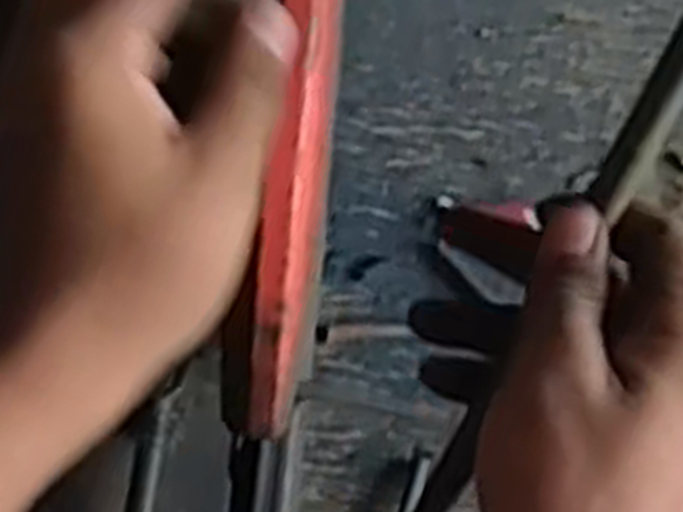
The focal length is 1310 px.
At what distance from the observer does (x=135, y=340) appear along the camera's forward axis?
12.91 inches

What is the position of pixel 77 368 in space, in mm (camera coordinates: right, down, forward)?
(-66, 28, 322)

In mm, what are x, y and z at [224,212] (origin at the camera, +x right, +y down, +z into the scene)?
(-30, -11, 332)

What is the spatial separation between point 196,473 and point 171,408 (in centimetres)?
4.3

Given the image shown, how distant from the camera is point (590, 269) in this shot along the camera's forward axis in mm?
375

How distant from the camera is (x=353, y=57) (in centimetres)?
113.3

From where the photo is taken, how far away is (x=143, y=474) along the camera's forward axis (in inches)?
30.86

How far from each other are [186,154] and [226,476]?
20.40 inches

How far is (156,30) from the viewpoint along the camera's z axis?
1.096 ft

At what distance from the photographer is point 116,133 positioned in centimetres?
32.0

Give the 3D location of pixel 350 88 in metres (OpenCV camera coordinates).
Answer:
(0.007, -0.143, 1.116)

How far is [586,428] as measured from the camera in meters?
0.345

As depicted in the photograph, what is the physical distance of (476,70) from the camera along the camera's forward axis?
1130mm

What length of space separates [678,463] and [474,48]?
0.826m

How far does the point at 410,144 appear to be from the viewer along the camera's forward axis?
1.080 metres
